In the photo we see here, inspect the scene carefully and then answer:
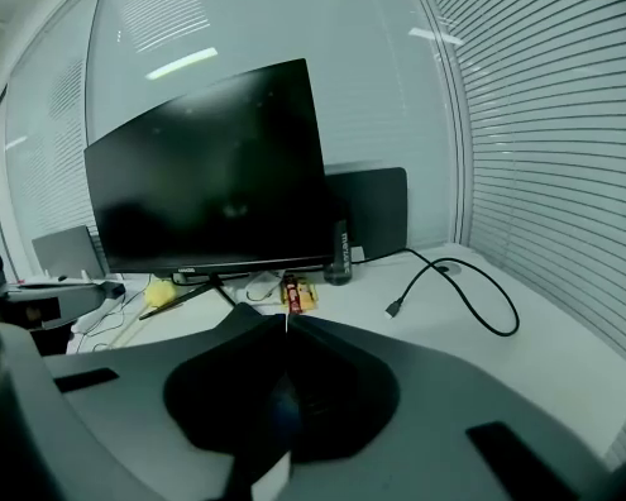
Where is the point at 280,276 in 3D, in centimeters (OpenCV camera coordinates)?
(-8.1, 6.5, 47.0)

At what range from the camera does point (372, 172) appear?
0.44m

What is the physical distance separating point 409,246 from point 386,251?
10.5 centimetres

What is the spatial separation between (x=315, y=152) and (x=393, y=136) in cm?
33.0

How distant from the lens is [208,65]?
0.33 meters

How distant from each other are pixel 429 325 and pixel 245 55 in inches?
29.85

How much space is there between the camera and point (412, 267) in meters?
0.48

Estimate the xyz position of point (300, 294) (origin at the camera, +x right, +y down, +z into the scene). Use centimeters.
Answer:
(-2.7, 9.7, 41.9)

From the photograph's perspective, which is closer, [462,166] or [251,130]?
[251,130]

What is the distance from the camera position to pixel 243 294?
428 mm

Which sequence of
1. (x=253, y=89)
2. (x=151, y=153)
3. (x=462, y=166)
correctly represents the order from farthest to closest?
(x=462, y=166) > (x=151, y=153) > (x=253, y=89)

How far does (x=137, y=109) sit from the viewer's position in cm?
34.8

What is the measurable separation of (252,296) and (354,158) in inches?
17.22

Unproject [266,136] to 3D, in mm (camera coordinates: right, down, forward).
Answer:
(-73, -184, 267)

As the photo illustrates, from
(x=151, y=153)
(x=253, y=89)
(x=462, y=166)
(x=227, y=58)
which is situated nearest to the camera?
(x=253, y=89)

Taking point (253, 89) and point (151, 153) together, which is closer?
point (253, 89)

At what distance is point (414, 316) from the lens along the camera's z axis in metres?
0.34

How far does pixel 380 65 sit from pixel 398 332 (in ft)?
2.12

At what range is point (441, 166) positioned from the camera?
0.50 m

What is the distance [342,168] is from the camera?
49.0 centimetres

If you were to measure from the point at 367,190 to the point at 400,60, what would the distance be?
41.2 cm

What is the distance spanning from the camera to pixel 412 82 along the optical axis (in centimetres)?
39.9

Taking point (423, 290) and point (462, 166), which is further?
point (462, 166)
